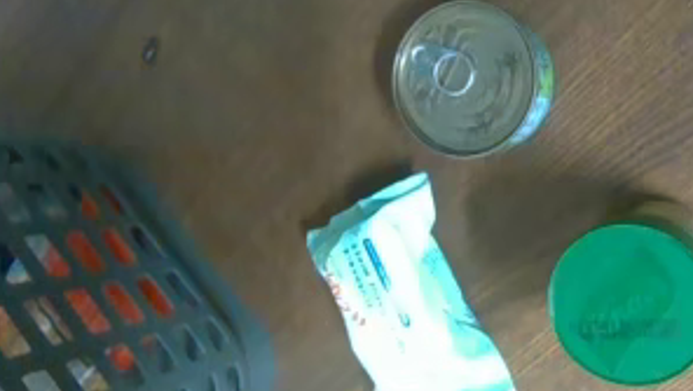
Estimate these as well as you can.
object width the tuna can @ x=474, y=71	7.9cm
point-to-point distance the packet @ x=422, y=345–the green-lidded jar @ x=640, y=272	13.2cm
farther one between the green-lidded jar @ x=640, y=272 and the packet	the packet
